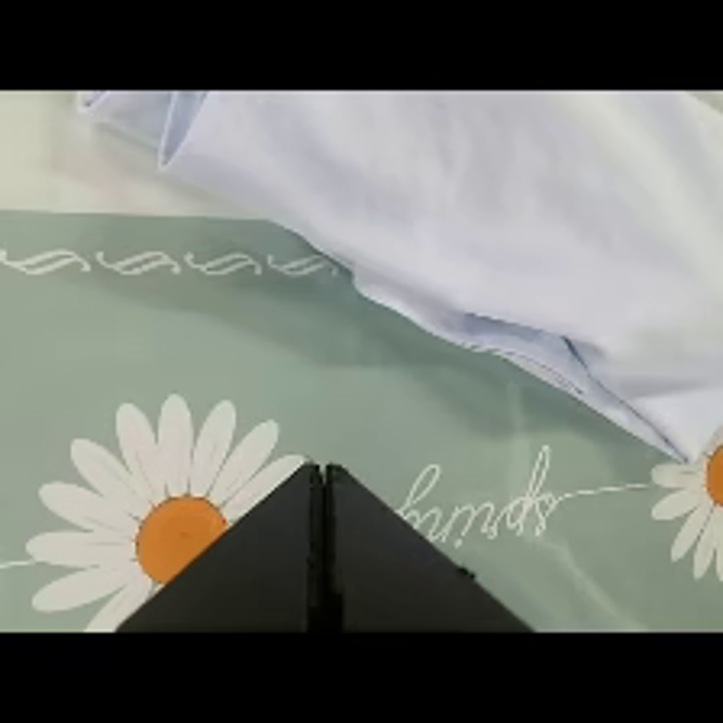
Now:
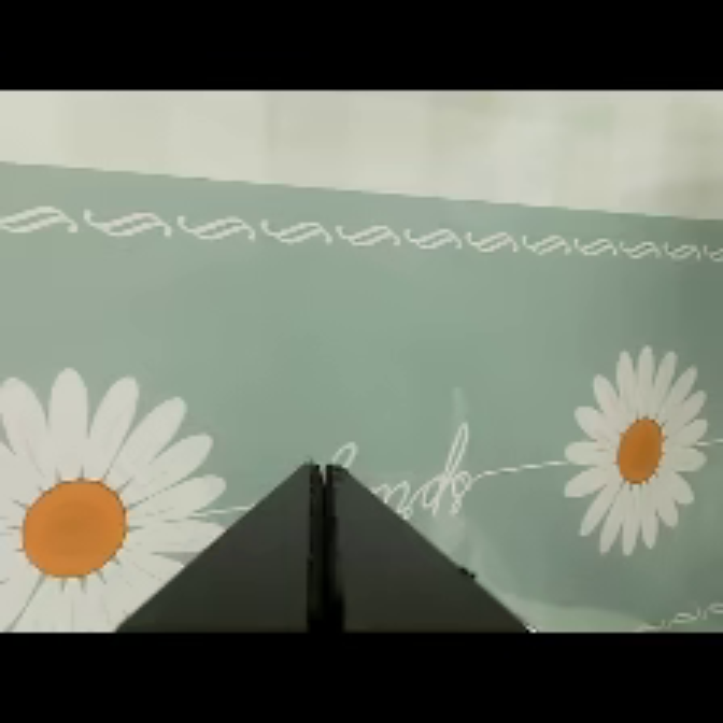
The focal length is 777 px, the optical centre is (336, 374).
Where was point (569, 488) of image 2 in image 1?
[657, 511]
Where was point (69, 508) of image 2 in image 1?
[176, 522]
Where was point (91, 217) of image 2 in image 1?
[192, 259]
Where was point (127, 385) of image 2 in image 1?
[225, 409]
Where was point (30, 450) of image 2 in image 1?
[142, 468]
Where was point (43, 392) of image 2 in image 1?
[152, 415]
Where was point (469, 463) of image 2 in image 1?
[550, 485]
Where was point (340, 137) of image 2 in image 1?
[412, 179]
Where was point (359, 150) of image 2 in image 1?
[431, 190]
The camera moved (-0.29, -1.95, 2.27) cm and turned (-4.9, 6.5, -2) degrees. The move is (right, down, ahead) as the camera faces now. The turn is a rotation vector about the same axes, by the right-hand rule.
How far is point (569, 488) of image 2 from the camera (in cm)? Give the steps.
Match in image 1: (657, 511)
Lens distortion: small
Without the rotation = (657, 511) rotated by (4.9, -6.5, 2) degrees = (551, 448)
Shift in y = 448 - 488 = -40 px
Pixels from centre = 448 - 374 = 74 px
Depth = (focal length * move down - pixels from centre * move ahead) / shift = (777 * (-1.95) - 74 * 2.27) / (-40) = (-1515.15 - 167.98) / (-40) = -1683.13 / (-40) = 42.1 cm
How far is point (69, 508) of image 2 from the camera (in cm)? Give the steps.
Match in image 1: (176, 522)
Lens distortion: small
Without the rotation = (176, 522) rotated by (4.9, -6.5, 2) degrees = (80, 450)
Shift in y = 450 - 508 = -58 px
Pixels from centre = 450 - 374 = 76 px
Depth = (focal length * move down - pixels from centre * move ahead) / shift = (777 * (-1.95) - 76 * 2.27) / (-58) = (-1515.15 - 172.52) / (-58) = -1687.67 / (-58) = 29.1 cm
